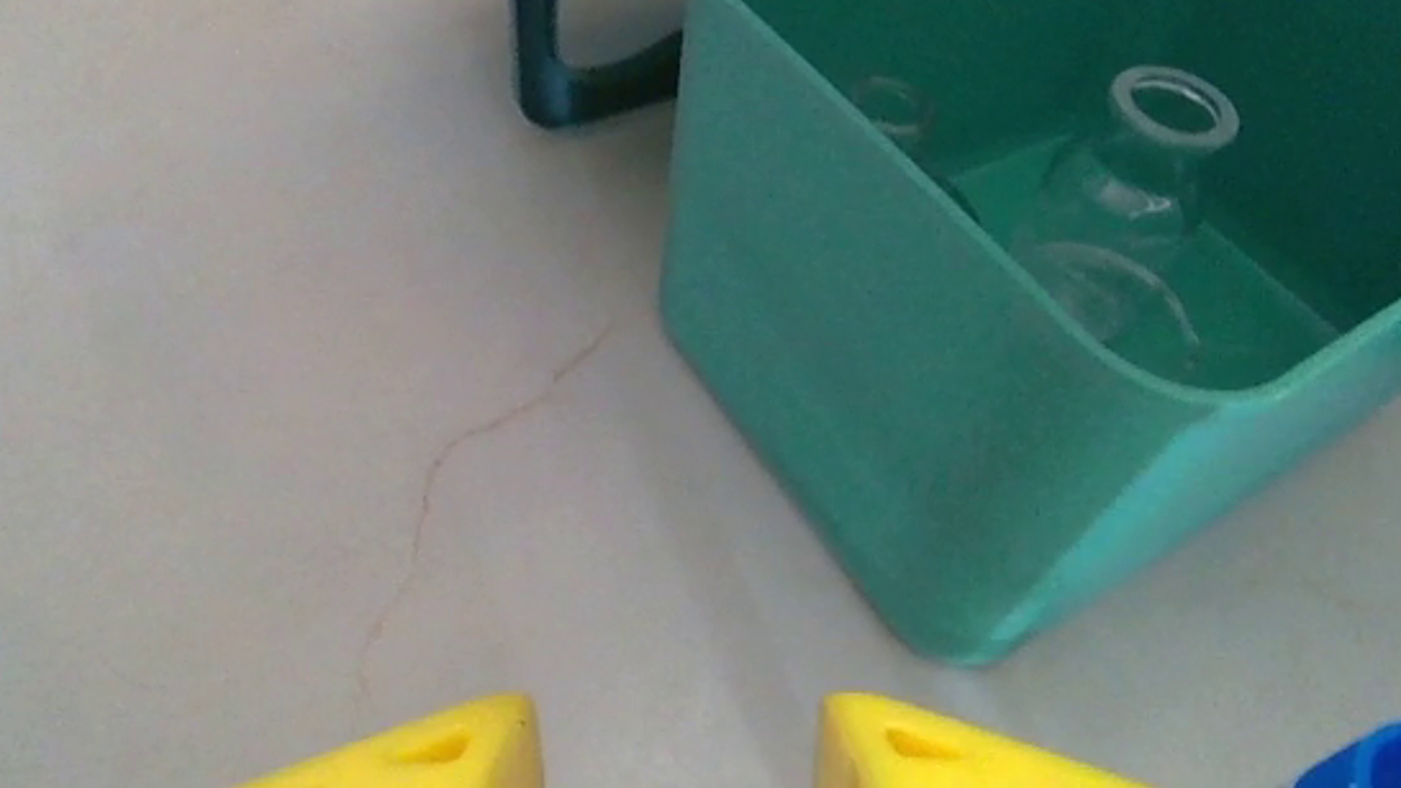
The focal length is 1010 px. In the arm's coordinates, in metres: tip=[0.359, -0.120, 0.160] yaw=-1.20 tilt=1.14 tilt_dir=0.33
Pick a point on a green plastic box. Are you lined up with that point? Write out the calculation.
Green plastic box: at (994, 468)
Going straight down, the gripper lands: below the image
Offset right in the image ≈ 0.066 m
Offset up in the image ≈ 0.075 m
Image right, in the arm's axes = (cos(yaw), sin(yaw)) = (cos(-1.20), sin(-1.20)) = (0.362, -0.932)
Image up, in the arm's axes = (-sin(yaw), cos(yaw)) = (0.932, 0.362)
Move = offset right × image right + offset up × image up = 0.066 × (0.362, -0.932) + 0.075 × (0.932, 0.362) = (0.094, -0.034) m
Target = tip + move = (0.359, -0.120) + (0.094, -0.034) = (0.453, -0.154) m
Distance to move = √(0.094² + (-0.034)²) = 0.100 m
Lined up (within 0.02 m)? 0.100 ≥ 0.02, so no
